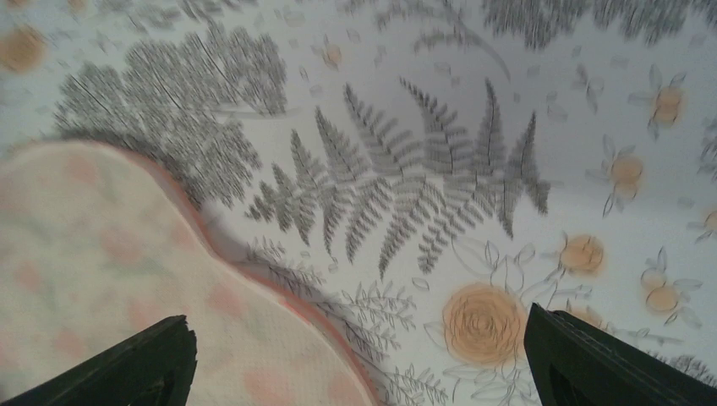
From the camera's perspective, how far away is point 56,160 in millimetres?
227

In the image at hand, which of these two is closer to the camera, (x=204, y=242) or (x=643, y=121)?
(x=643, y=121)

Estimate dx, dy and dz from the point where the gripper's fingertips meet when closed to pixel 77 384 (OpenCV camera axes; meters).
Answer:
(-0.050, -0.004, -0.034)

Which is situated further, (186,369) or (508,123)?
(508,123)

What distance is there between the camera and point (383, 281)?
187 mm

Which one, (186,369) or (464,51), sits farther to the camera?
(464,51)

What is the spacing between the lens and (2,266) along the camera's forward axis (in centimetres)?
23.2

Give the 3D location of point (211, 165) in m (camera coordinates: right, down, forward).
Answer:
(-0.085, -0.023, 0.207)

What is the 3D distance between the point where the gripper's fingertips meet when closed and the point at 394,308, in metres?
0.094

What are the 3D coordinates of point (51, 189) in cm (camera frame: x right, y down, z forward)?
(-19.4, -1.0, 22.6)

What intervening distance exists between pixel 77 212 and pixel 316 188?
155 mm

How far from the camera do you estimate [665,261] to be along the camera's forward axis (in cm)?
16.4

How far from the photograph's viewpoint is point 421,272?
18.4 centimetres

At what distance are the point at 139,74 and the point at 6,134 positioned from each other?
103 millimetres

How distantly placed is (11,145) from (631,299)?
36.7 centimetres

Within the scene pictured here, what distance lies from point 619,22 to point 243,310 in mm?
239

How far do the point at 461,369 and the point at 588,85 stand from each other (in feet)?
0.495

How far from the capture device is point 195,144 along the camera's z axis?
0.209 m

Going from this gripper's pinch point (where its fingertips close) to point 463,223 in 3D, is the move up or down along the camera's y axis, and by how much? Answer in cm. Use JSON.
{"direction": "up", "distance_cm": 2.5}

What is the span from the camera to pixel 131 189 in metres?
0.216

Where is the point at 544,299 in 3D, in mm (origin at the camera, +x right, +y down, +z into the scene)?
(89, 44, 173)

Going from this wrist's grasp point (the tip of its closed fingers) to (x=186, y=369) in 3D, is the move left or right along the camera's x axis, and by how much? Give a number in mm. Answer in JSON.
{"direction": "left", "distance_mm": 47}

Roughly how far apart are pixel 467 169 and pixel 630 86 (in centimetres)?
8.4

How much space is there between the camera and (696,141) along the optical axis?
16.3cm

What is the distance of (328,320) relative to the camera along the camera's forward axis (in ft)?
0.631
